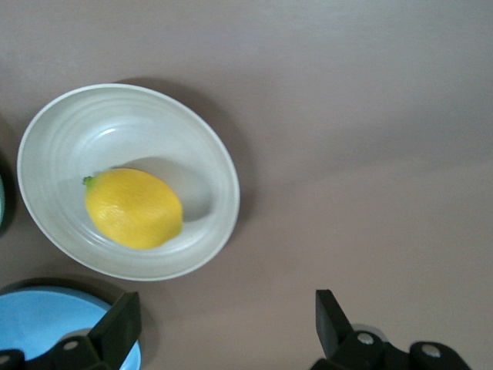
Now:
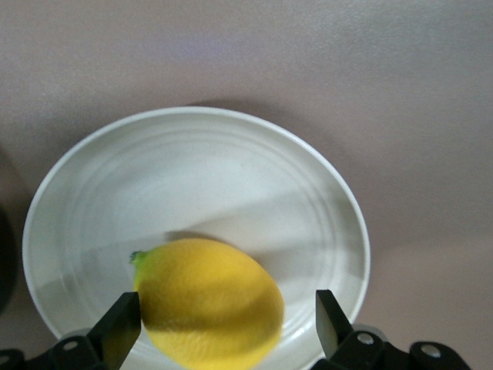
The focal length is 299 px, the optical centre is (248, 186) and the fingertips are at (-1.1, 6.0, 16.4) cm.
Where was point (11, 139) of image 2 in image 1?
[5, 106]
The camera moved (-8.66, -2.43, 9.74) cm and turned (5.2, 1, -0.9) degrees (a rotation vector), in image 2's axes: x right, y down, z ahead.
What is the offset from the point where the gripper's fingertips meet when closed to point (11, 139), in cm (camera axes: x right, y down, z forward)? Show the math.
In image 1: (5, 106)
Lens distortion: small
Corrected for the turn = (5, 106) rotated by (-5.2, -1, 0.9) degrees = (2, 130)
Shift in x = 2 - 11 = -9 px, too small to triangulate
Depth by eye ≈ 17.6 cm
Right of the camera ≈ -14.1 cm
Down from the camera ≈ -2.8 cm
Offset = (right, down, depth) - fingertips = (-14.1, -2.8, 17.6) - (-1.1, 6.0, 16.4) = (-13.0, -8.8, 1.2) cm
Between the fingers? no
